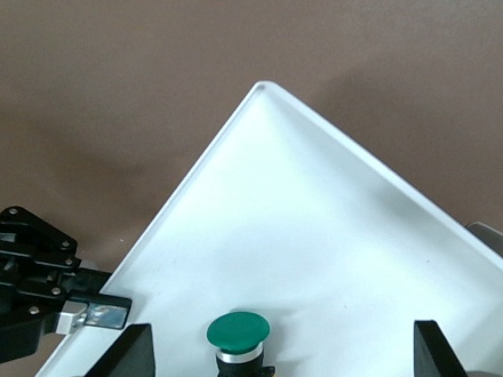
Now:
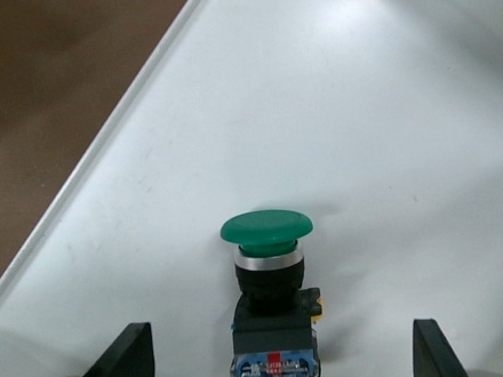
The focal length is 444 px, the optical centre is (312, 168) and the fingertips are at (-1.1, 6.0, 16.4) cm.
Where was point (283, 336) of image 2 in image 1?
out of view
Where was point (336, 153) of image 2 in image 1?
[290, 274]
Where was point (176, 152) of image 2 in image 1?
[178, 269]
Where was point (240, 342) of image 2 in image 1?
out of view
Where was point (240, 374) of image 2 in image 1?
out of view
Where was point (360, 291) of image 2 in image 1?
[304, 369]
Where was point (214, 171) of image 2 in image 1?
[204, 283]
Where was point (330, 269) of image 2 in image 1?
[283, 353]
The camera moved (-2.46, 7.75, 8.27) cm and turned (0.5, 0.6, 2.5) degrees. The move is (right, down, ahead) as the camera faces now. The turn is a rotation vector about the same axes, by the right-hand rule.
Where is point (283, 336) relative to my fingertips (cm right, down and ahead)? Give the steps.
Same point in image 1: out of view, so can't triangulate
Depth by eye ≈ 17.2 cm
Right of the camera = (x - centre x) * depth / focal length = (283 - 312) * 17.2 / 444 = -1.1 cm
Down from the camera = (y - centre y) * depth / focal length = (336 - 168) * 17.2 / 444 = 6.5 cm
Offset = (right, down, depth) - fingertips = (-1.1, 6.5, 17.2) - (-1.1, 6.0, 16.4) = (0.0, 0.5, 0.8) cm
Would closing now pinch that exact spot? maybe
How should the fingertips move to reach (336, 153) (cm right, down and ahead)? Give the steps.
Same point in image 1: (290, 274)
Lens distortion: small
Without the rotation = (290, 274) rotated by (-0.5, -0.6, -2.5) degrees = (290, 279)
Disparity in y = 279 - 153 = 126 px
Pixels from centre = 279 - 168 = 111 px
Depth = (focal length * move down - pixels from centre * move ahead) / disparity = (444 * 7.75 - 111 * 8.27) / 126 = (3441 - 917.97) / 126 = 2523.03 / 126 = 20.0 cm
Right of the camera = (x - centre x) * depth / focal length = (336 - 312) * 20.0 / 444 = 1.1 cm
Down from the camera = (y - centre y) * depth / focal length = (153 - 168) * 20.0 / 444 = -0.7 cm
Offset = (right, down, depth) - fingertips = (1.1, -0.7, 20.0) - (-1.1, 6.0, 16.4) = (2.2, -6.7, 3.6) cm
Would closing now pinch that exact spot? no
